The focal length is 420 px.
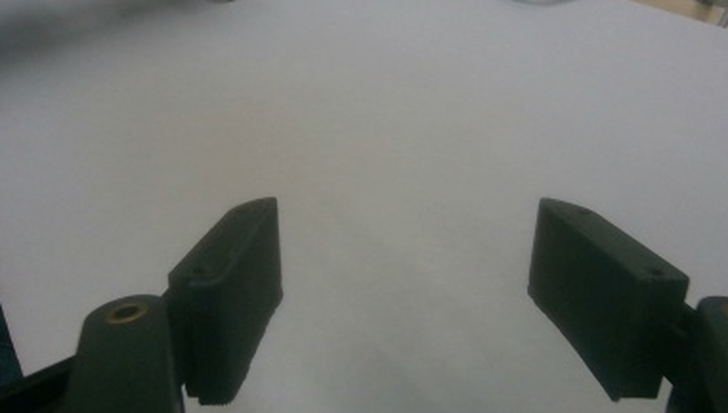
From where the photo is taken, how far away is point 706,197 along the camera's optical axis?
22.0cm

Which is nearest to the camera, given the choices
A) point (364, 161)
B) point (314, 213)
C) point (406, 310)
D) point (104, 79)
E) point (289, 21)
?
point (406, 310)

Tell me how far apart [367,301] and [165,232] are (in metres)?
0.115

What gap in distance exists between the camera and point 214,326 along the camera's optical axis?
0.070 metres

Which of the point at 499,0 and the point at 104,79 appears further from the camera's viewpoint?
the point at 499,0

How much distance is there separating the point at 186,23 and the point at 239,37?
0.204 ft

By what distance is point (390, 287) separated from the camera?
19.3 centimetres

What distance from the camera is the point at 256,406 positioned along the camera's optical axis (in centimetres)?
16.4

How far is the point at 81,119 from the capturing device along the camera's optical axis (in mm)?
285

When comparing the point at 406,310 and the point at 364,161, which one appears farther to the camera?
the point at 364,161

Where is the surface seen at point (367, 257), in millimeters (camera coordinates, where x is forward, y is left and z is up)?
(204, -2, -25)

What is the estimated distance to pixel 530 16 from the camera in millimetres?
349

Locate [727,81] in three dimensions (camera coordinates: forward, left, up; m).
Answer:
(0.283, -0.254, 0.087)

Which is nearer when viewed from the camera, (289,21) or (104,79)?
(104,79)

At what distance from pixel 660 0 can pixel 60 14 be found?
0.556m

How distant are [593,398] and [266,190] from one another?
0.182 metres

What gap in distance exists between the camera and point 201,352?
7.1 centimetres

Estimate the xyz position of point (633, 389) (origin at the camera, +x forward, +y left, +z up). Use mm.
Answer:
(74, -49, -33)

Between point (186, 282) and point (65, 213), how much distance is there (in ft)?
0.699

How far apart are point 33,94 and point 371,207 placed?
10.89 inches

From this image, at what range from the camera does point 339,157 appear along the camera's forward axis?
0.816ft

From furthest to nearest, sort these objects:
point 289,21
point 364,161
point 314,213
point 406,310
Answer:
1. point 289,21
2. point 364,161
3. point 314,213
4. point 406,310

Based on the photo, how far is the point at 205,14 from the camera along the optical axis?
14.81 inches
